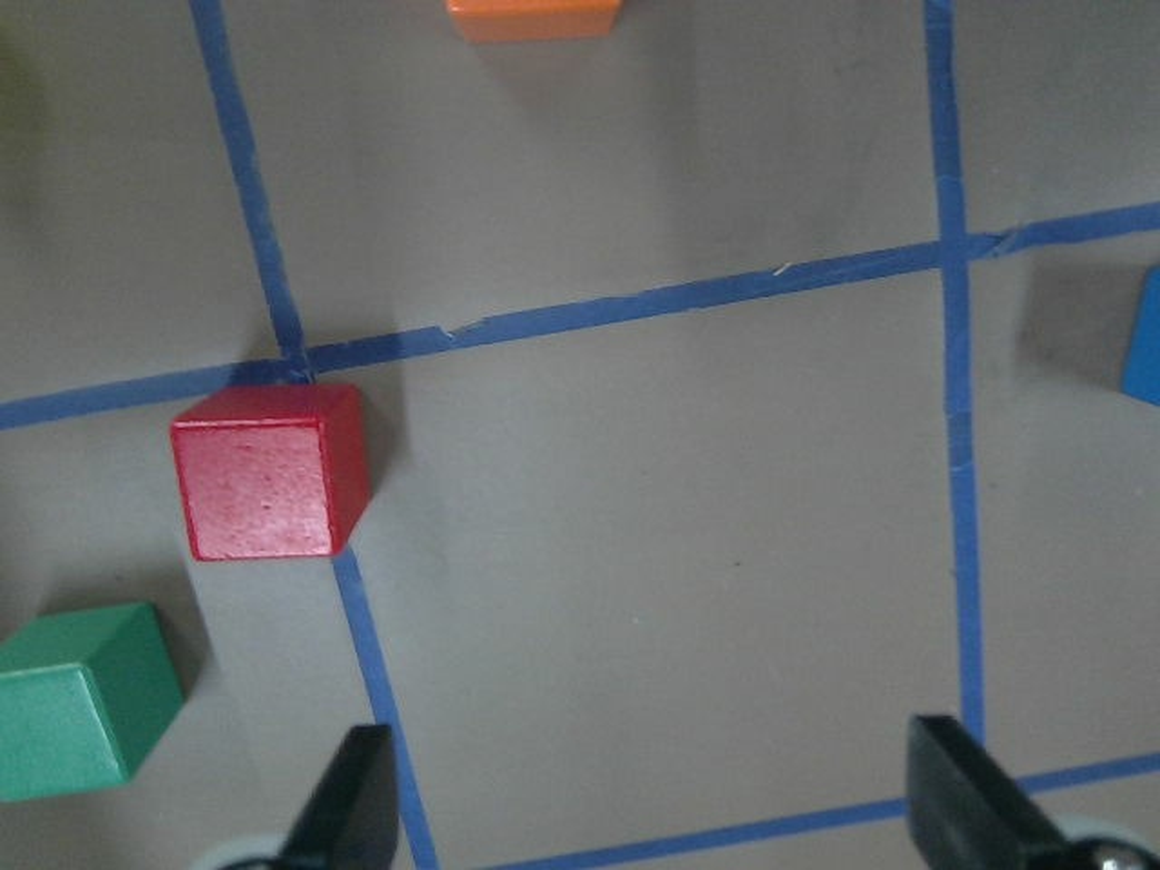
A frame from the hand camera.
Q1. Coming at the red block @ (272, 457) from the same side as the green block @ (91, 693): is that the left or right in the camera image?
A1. left

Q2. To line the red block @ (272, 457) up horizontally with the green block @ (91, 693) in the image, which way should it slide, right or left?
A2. left

